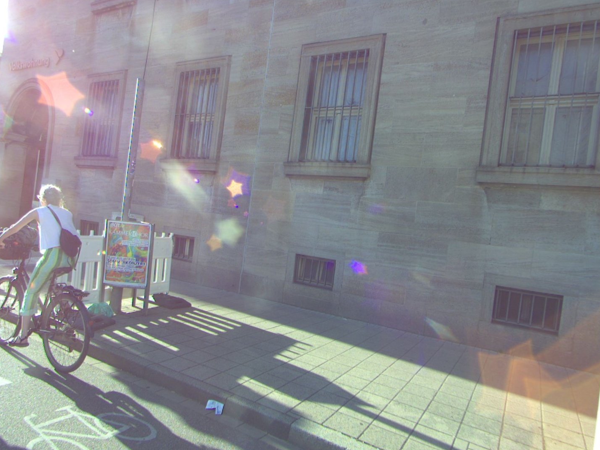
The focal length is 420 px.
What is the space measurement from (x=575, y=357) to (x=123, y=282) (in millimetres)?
6154

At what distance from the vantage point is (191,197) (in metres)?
9.10

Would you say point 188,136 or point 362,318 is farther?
point 188,136

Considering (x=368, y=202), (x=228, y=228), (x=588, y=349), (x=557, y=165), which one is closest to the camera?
(x=588, y=349)

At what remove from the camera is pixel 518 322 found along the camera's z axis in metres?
6.15

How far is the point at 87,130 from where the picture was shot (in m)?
11.1

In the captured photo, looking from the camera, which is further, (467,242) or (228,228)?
(228,228)

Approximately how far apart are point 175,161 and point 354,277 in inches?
190

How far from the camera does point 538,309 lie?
6.05 metres

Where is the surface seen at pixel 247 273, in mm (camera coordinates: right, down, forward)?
(-1053, 928, 8253)

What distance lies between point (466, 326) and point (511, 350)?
25.0 inches

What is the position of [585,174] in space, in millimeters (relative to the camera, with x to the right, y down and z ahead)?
(3750, -640, 5716)

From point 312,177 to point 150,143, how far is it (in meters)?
4.55

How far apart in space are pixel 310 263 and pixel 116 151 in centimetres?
602

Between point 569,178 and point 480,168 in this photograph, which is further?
point 480,168

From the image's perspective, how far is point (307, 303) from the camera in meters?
7.56

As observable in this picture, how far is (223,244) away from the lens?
8591 millimetres

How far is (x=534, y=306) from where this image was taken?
238 inches

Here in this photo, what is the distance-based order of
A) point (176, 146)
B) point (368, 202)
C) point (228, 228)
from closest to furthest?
point (368, 202)
point (228, 228)
point (176, 146)

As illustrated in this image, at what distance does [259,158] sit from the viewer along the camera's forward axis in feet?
27.4

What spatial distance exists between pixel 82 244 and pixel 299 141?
4.81 m

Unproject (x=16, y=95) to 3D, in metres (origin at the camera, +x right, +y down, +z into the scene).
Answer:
(-9.09, -4.00, 12.92)

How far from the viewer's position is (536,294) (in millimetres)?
6073
